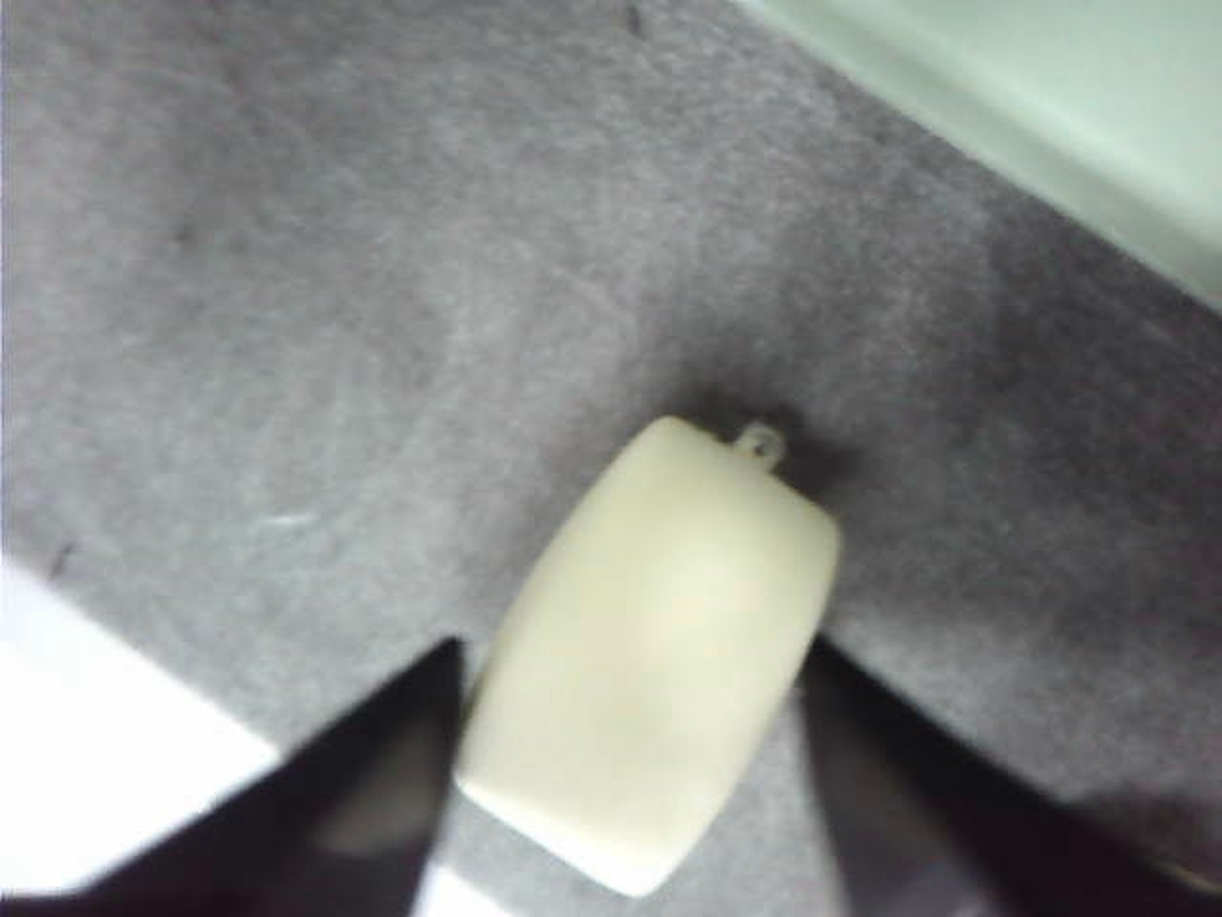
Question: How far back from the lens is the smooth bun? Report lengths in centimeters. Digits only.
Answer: 10.4

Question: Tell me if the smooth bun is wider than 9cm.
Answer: no

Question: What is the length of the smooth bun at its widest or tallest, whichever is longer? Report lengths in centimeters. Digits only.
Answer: 6.4

